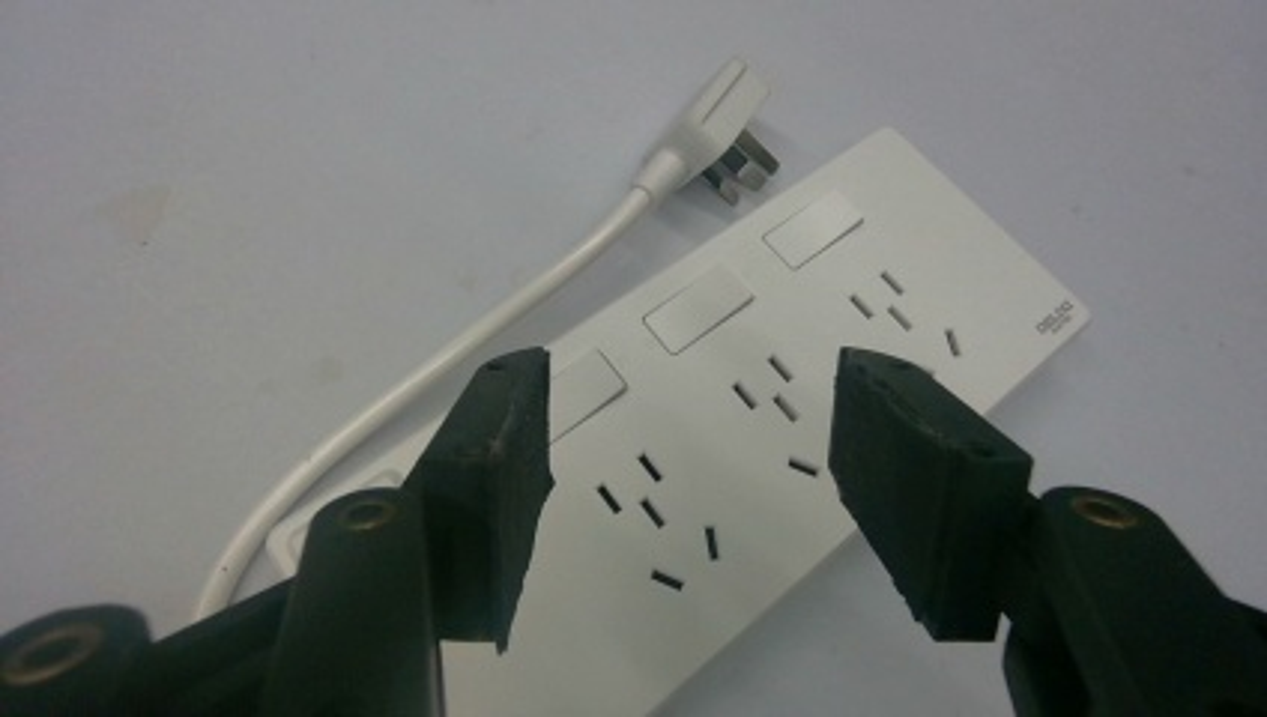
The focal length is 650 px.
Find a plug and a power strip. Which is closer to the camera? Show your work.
Plug: at (709, 147), depth ~ 19.2 cm
Power strip: at (691, 518), depth ~ 15.8 cm
Comparison: 15.8 < 19.2
Answer: power strip
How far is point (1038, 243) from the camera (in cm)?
22.2
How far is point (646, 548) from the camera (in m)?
0.155
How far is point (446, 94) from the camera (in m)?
0.233
